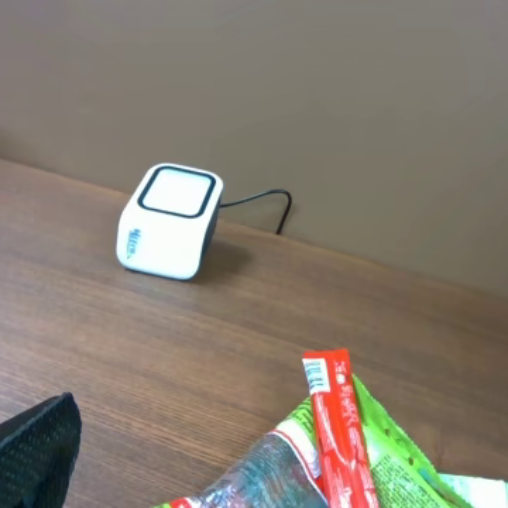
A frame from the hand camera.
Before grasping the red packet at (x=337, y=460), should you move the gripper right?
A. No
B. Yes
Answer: B. Yes
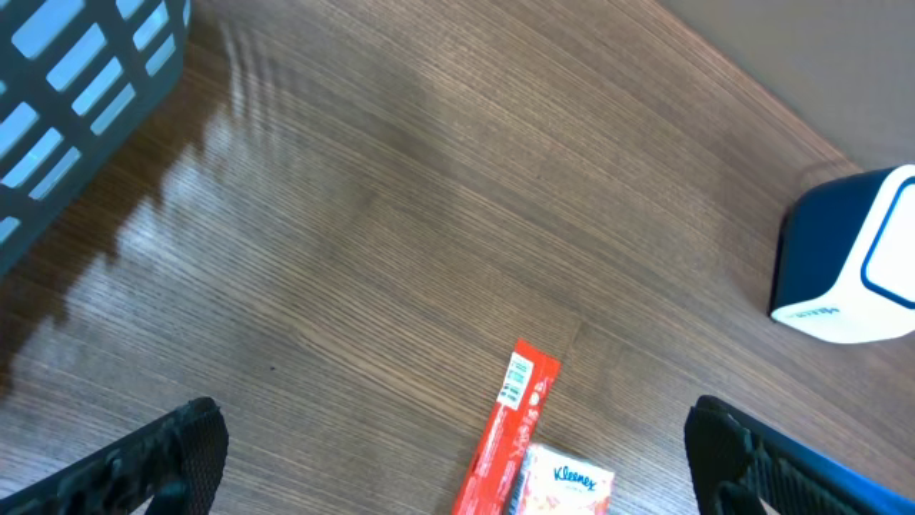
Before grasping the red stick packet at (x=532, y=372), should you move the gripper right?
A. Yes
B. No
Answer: A. Yes
